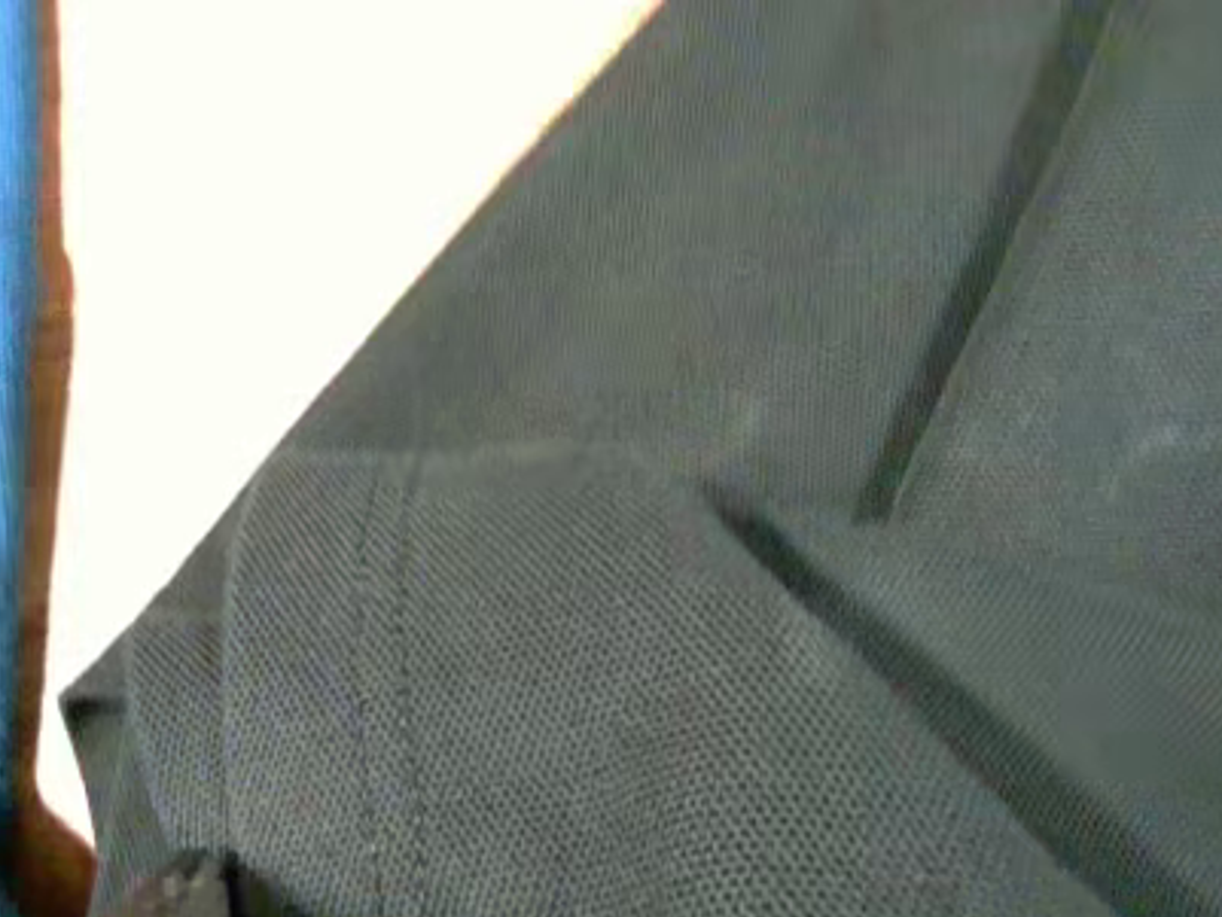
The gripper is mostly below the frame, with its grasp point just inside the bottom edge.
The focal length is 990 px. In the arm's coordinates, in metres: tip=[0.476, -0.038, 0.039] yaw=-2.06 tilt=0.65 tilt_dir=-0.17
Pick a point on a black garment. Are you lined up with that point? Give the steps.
Black garment: at (757, 686)
Where the gripper would land if lowered vertically: (466, 899)
Error right in the image ≈ 0.027 m
Error up in the image ≈ 0.020 m
Image right, in the arm's axes = (cos(yaw), sin(yaw)) = (cos(-2.06), sin(-2.06)) = (-0.470, -0.883)
Image up, in the arm's axes = (-sin(yaw), cos(yaw)) = (0.883, -0.470)
Move = error right × image right + error up × image up = 0.027 × (-0.470, -0.883) + 0.020 × (0.883, -0.470) = (0.005, -0.033) m
Goal = tip + move = (0.476, -0.038) + (0.005, -0.033) = (0.481, -0.071) m
Length of the move = √(0.005² + (-0.033)²) = 0.033 m
Lined up (within 0.02 m)? 0.033 ≥ 0.02, so no
